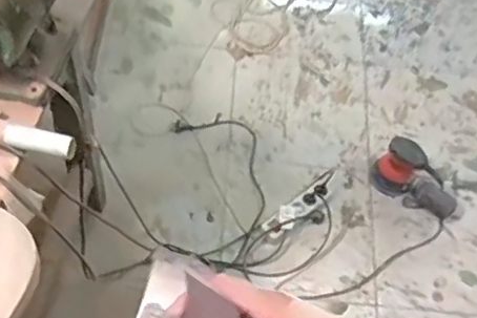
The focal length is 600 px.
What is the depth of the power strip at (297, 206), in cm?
163.8
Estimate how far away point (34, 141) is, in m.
0.80
